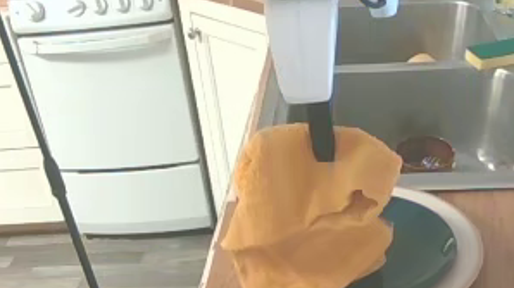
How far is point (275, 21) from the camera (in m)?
0.473
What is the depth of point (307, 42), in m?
0.474
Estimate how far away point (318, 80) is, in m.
0.485
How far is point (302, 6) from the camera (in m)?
0.470
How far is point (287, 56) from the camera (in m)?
0.480
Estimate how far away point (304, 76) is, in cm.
48.5
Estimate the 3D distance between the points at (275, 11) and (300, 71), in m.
0.046
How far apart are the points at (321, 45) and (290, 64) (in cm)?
2.6
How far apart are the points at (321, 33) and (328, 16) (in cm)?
1.2
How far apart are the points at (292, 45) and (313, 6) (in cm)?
3.0
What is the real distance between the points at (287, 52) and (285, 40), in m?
0.009
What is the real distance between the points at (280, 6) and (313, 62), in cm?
4.6
